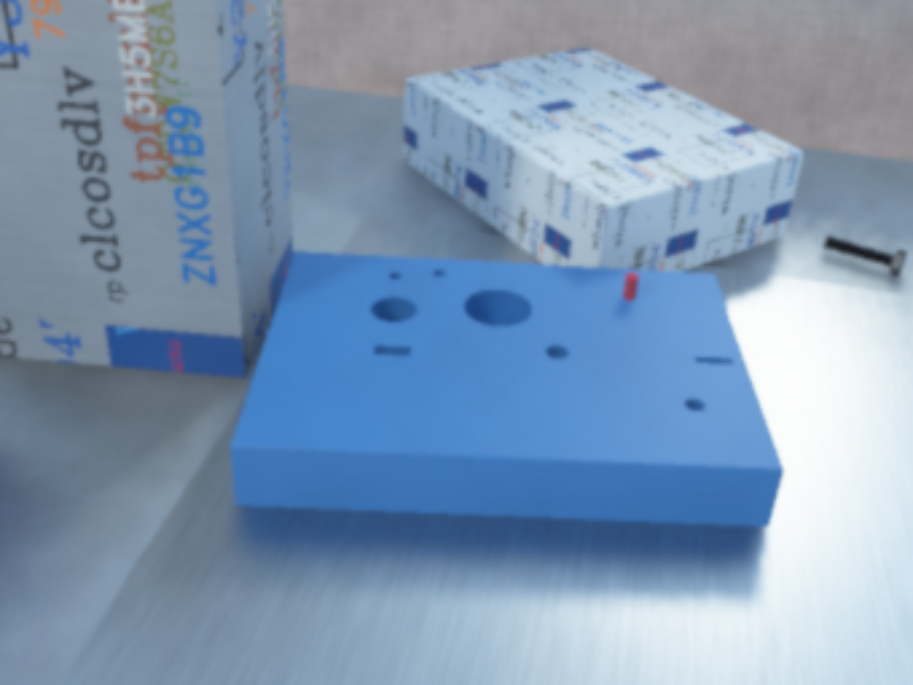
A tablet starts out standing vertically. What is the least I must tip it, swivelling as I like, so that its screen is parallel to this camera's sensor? About 35°.
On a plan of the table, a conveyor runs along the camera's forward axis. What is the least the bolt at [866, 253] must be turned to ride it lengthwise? About 60°.
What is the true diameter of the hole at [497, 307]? About 2.9 centimeters.
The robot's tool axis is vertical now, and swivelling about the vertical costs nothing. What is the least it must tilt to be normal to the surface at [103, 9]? About 90°.
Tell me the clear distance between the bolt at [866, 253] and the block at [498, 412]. About 10.8 centimeters.
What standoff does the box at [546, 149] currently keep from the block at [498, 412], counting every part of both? About 1.3 centimeters.
